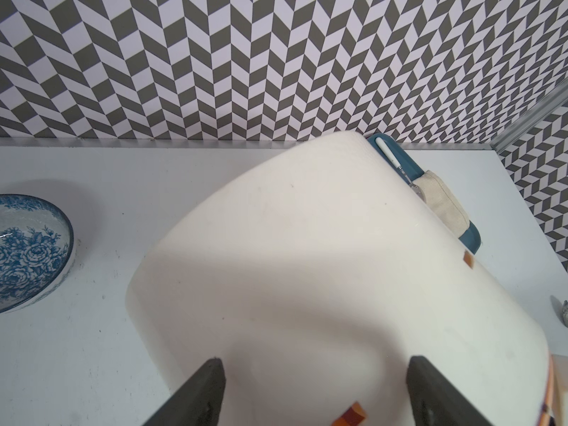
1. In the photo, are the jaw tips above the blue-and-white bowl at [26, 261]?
No.
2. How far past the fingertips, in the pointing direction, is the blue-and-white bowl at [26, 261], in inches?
6.4 in more.
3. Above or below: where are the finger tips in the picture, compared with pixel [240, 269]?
In the picture, the finger tips are below pixel [240, 269].
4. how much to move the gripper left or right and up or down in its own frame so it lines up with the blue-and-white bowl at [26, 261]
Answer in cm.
The alignment correction needed for the blue-and-white bowl at [26, 261] in the gripper frame is 31.2 cm left and 6.5 cm down.
